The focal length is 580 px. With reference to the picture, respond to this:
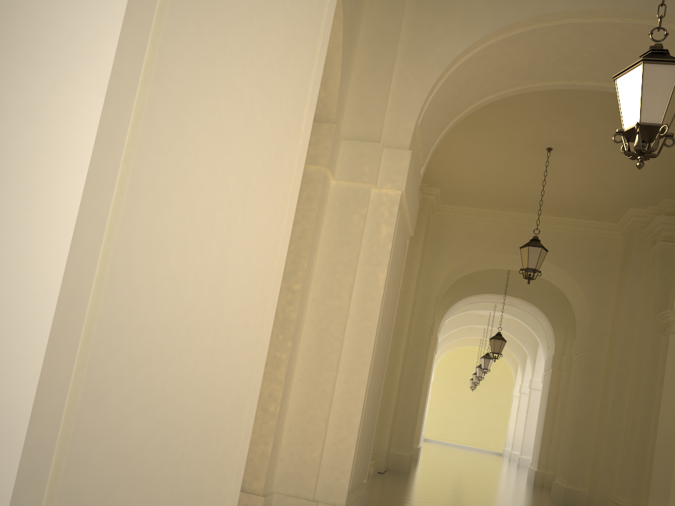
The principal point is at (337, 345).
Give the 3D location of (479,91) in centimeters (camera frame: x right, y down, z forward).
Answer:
(168, -299, 682)

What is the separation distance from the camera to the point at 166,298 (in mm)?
1646

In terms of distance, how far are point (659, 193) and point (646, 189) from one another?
0.99ft

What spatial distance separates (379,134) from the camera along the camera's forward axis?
580 centimetres

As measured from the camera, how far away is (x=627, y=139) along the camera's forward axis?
4.00 m

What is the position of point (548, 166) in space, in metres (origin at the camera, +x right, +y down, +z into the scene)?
(4.09, -3.46, 11.19)

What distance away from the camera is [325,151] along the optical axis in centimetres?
551

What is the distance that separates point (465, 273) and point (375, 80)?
9.97 metres

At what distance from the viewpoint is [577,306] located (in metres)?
14.4

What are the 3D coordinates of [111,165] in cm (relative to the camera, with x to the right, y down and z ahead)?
(-51, -41, 131)

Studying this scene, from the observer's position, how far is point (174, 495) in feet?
6.22

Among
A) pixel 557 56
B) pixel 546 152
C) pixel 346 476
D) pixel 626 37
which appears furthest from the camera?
pixel 546 152

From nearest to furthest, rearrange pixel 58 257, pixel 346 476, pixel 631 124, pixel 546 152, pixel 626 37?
pixel 58 257
pixel 631 124
pixel 346 476
pixel 626 37
pixel 546 152

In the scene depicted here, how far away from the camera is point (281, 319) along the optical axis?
5.43 metres

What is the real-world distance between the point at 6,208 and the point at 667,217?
12742mm

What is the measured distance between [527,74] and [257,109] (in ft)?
19.0

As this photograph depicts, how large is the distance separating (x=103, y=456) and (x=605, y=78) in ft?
23.7

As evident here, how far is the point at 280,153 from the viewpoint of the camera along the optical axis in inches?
92.2

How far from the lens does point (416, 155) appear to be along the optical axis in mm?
6416

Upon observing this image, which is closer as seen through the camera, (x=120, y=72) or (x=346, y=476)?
(x=120, y=72)

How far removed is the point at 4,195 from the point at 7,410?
0.47m

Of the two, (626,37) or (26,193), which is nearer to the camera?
(26,193)

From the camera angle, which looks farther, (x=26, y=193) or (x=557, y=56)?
(x=557, y=56)
